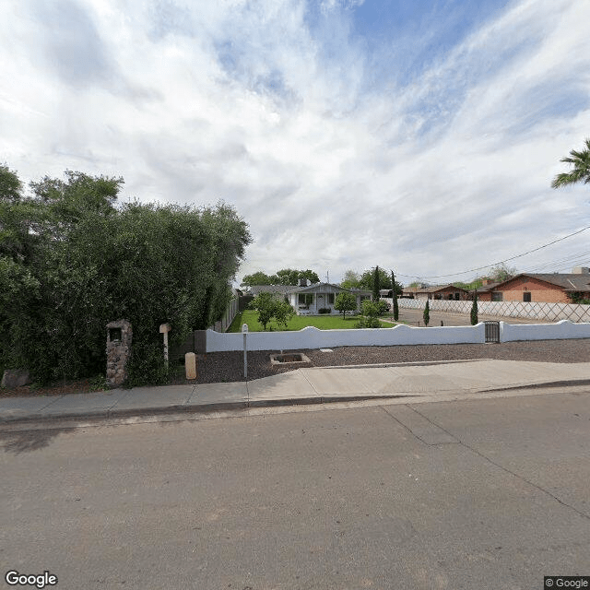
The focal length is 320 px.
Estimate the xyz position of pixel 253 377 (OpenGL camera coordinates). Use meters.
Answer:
(-1.10, -2.17, -8.50)

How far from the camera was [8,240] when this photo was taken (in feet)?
26.8

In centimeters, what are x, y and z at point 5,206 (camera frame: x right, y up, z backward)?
(-739, 227, -823)

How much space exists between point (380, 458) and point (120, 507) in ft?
10.2

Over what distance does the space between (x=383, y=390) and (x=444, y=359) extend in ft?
13.6

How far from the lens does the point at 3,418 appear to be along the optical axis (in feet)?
19.4

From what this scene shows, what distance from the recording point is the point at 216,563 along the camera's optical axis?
261 cm

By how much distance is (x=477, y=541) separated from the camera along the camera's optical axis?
280 cm

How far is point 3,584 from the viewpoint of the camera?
2.47 meters

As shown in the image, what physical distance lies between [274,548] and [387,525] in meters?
1.07

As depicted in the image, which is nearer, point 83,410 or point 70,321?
point 83,410

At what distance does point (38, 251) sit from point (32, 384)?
328 centimetres

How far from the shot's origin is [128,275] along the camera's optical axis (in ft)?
25.2

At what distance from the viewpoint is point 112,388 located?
7.56m

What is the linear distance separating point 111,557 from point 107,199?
12.9 meters

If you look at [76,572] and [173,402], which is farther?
[173,402]

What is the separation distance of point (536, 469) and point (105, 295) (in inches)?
340

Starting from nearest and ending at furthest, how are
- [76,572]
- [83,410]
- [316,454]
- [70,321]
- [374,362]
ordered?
[76,572] < [316,454] < [83,410] < [70,321] < [374,362]

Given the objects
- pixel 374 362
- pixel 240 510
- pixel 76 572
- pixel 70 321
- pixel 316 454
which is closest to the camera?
pixel 76 572

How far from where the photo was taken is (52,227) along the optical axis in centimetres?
838

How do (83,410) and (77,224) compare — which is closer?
(83,410)

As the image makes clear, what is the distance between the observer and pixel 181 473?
4.04m

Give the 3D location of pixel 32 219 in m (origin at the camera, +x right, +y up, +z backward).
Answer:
(-6.86, 1.96, -8.45)
